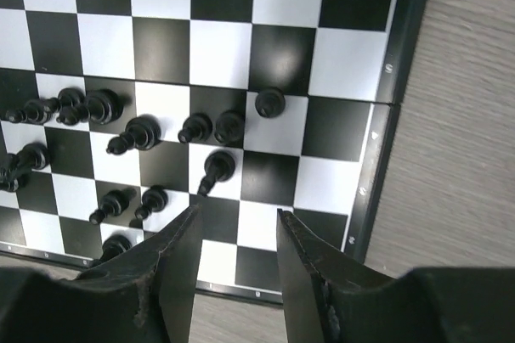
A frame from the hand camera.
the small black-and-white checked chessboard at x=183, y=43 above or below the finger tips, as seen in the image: Above.
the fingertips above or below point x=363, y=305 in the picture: Above.
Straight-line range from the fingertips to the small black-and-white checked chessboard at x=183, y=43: 3.7 inches.
